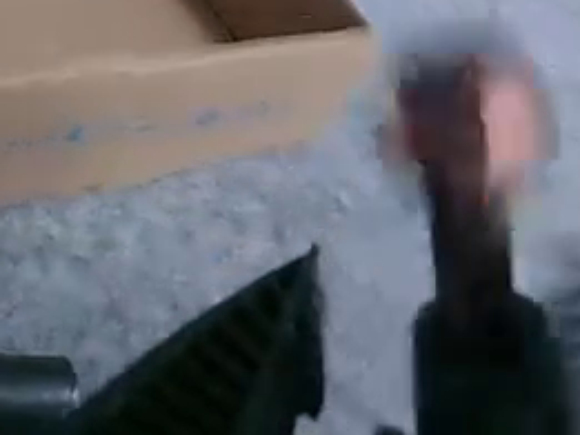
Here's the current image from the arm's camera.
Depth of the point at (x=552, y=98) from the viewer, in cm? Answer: 44.9
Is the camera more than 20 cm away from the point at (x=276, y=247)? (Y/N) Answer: Y
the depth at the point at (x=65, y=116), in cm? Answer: 24.8
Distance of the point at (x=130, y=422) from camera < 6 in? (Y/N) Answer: Y
